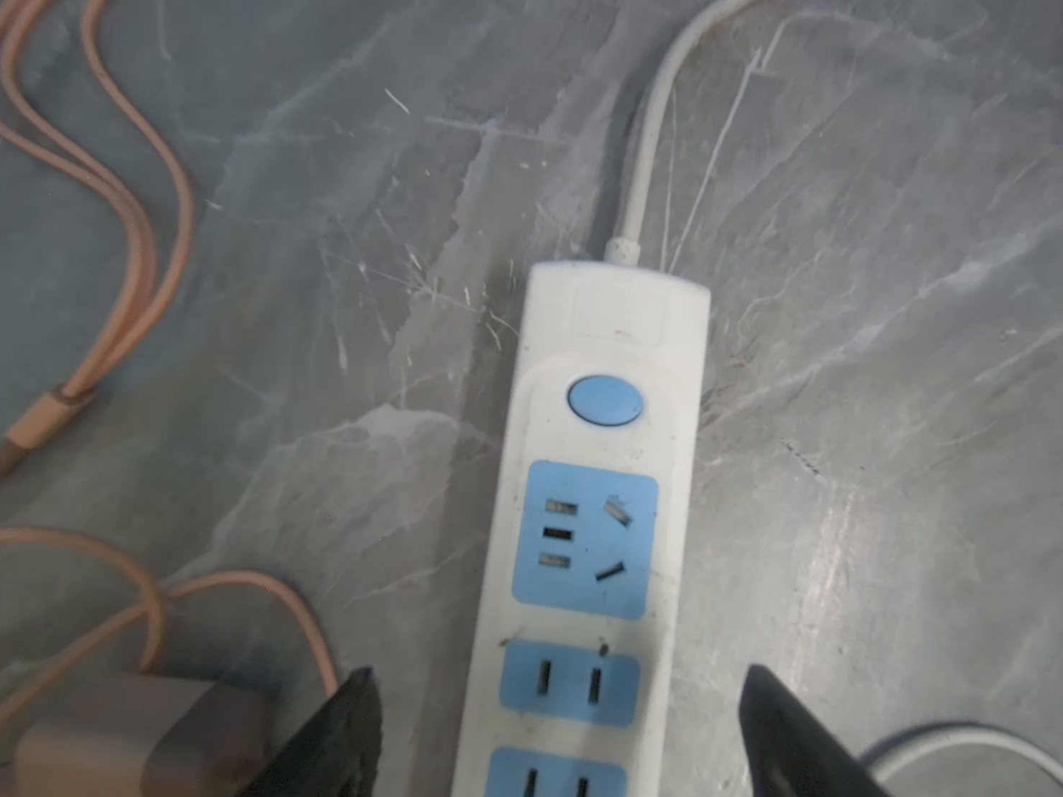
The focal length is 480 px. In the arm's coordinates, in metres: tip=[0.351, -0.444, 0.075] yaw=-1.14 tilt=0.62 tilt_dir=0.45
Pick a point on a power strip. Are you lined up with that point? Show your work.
Power strip: pixel (591, 587)
Going straight down, the gripper lands at: (567, 651)
Offset right in the picture ≈ 0.007 m
Offset up in the picture ≈ 0.015 m
Picture right, in the arm's axes = (cos(yaw), sin(yaw)) = (cos(-1.14), sin(-1.14)) = (0.418, -0.909)
Picture up, in the arm's axes = (-sin(yaw), cos(yaw)) = (0.909, 0.418)
Move = offset right × picture right + offset up × picture up = 0.007 × (0.418, -0.909) + 0.015 × (0.909, 0.418) = (0.017, 0.000) m
New position = tip + move = (0.351, -0.444) + (0.017, 0.000) = (0.368, -0.444) m
Distance to move = √(0.017² + 0.000²) = 0.017 m
Lined up (within 0.02 m)? 0.017 < 0.02, so yes
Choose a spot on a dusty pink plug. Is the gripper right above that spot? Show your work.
Dusty pink plug: pixel (115, 750)
Going straight down, the gripper lands at: (567, 651)
Offset right in the picture ≈ -0.107 m
Offset up in the picture ≈ -0.019 m
Picture right, in the arm's axes = (cos(yaw), sin(yaw)) = (cos(-1.14), sin(-1.14)) = (0.418, -0.909)
Picture up, in the arm's axes = (-sin(yaw), cos(yaw)) = (0.909, 0.418)
Move = offset right × picture right + offset up × picture up = -0.107 × (0.418, -0.909) + (-0.019) × (0.909, 0.418) = (-0.062, 0.089) m
New position = tip + move = (0.351, -0.444) + (-0.062, 0.089) = (0.289, -0.355) m
Distance to move = √((-0.062)² + 0.089²) = 0.108 m
Lined up (within 0.02 m)? 0.108 ≥ 0.02, so no
